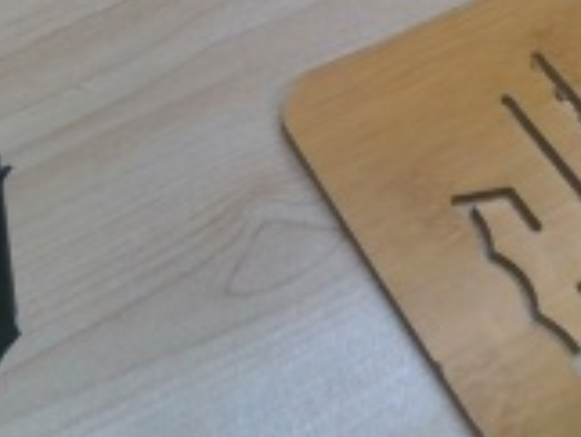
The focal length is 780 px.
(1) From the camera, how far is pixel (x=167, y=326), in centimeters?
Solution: 17.5
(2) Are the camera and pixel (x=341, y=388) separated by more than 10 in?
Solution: No
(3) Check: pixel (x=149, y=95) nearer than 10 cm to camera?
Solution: No
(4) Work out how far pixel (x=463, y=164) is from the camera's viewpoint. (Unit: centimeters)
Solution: 18.9
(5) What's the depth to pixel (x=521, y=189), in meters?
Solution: 0.187
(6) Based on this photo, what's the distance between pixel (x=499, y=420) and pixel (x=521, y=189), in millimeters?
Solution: 54
